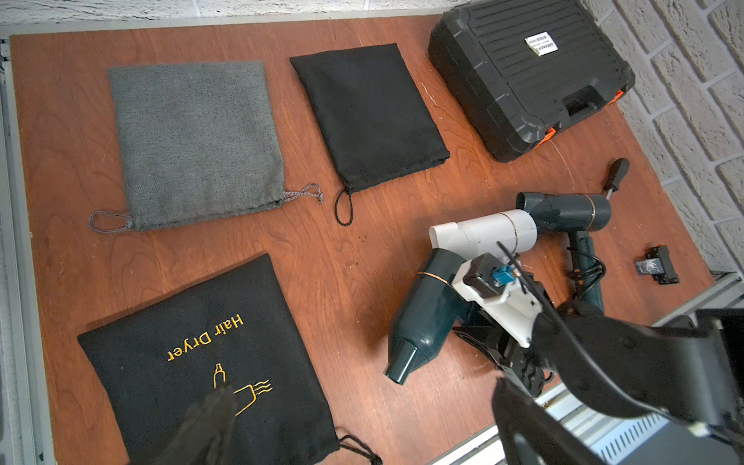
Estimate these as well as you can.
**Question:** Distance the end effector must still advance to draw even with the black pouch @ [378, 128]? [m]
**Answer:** 0.408

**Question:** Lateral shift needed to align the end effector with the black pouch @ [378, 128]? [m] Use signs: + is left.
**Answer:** -0.021

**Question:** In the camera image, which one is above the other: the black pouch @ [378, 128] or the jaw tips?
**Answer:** the black pouch @ [378, 128]

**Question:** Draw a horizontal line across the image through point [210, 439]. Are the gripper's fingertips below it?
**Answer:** no

